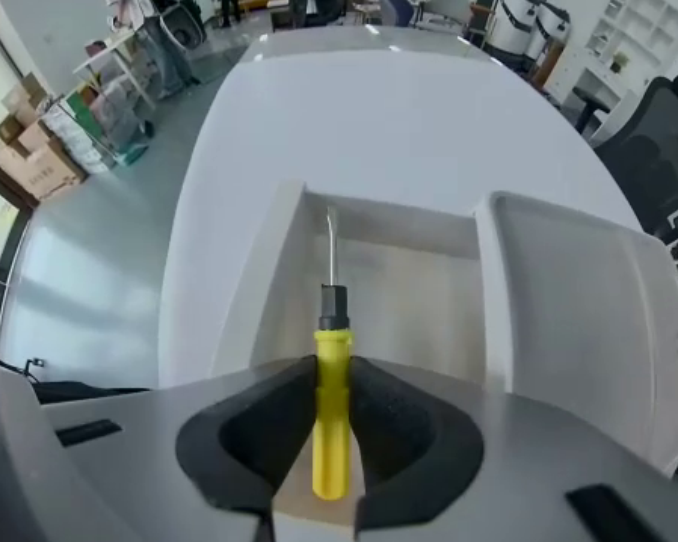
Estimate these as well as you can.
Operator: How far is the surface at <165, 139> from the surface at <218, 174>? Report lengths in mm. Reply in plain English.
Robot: distance from the surface at <165, 139> to the surface at <218, 174> is roughly 2095 mm
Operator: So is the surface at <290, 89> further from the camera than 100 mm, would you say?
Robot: yes
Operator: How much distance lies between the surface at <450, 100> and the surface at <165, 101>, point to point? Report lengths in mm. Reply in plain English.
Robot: In the real scene, the surface at <450, 100> and the surface at <165, 101> are separated by 2884 mm, point to point.
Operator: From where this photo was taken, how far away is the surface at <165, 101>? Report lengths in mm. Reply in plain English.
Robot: The estimated depth of the surface at <165, 101> from the camera is 1671 mm.
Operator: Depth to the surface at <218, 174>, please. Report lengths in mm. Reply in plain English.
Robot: The scene depth at the surface at <218, 174> is 226 mm.
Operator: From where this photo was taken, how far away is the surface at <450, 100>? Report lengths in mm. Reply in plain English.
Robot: The surface at <450, 100> sits 277 mm from the camera.
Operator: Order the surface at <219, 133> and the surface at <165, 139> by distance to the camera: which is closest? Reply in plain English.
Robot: Of the surface at <219, 133> and the surface at <165, 139>, nearest the camera position is the surface at <219, 133>.
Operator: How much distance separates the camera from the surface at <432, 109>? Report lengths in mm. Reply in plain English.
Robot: Relative to the camera, the surface at <432, 109> sits at a depth of 264 mm.
